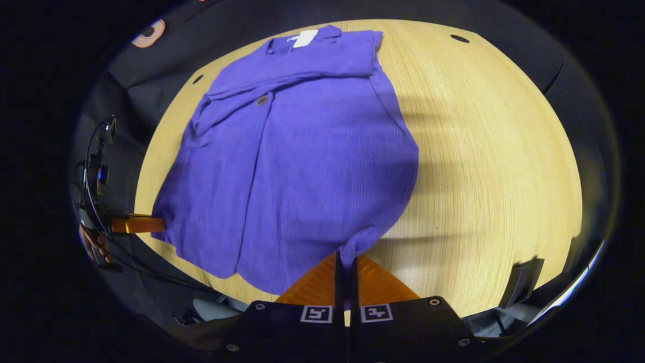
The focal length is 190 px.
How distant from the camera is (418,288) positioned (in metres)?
0.131

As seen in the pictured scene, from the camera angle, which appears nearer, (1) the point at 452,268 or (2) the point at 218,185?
(1) the point at 452,268

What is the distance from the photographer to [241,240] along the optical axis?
0.190m

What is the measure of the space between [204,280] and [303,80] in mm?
375

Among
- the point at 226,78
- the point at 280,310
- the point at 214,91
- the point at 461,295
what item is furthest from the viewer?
the point at 226,78

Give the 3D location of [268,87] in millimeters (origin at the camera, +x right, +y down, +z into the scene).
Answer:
(-86, -162, 241)

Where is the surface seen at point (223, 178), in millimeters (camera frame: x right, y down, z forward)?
(-131, -5, 220)

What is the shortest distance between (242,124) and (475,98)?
0.342m

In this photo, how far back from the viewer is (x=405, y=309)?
58mm

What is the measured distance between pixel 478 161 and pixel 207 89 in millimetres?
594

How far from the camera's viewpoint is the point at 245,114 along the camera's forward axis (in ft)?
0.815

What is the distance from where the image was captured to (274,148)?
21.4 cm

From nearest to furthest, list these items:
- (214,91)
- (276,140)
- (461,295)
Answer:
(461,295), (276,140), (214,91)

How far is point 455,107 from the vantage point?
174 millimetres

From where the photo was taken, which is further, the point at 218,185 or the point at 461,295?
the point at 218,185

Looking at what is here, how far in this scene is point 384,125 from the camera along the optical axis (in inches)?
7.32

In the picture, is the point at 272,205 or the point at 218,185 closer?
the point at 272,205

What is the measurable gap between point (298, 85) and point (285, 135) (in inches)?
4.07

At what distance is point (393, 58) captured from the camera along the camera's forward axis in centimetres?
23.1

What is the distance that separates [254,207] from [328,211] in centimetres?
8.7

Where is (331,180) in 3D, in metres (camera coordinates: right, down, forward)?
(0.009, -0.002, 0.182)

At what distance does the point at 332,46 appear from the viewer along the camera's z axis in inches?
10.73

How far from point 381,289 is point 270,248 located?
0.419ft
